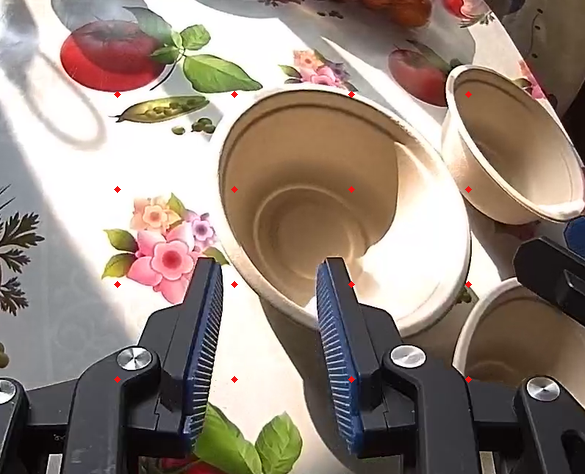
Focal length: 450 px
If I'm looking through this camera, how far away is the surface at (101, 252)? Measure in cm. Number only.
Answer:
19.6
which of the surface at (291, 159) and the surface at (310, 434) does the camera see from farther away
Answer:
surface at (291, 159)
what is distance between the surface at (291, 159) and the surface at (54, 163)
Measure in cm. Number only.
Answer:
12.4
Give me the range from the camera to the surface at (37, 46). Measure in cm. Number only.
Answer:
23.1
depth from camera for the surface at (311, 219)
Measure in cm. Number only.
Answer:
23.9
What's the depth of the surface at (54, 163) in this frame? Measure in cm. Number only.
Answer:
20.5
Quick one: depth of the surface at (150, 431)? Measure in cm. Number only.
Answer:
7.0
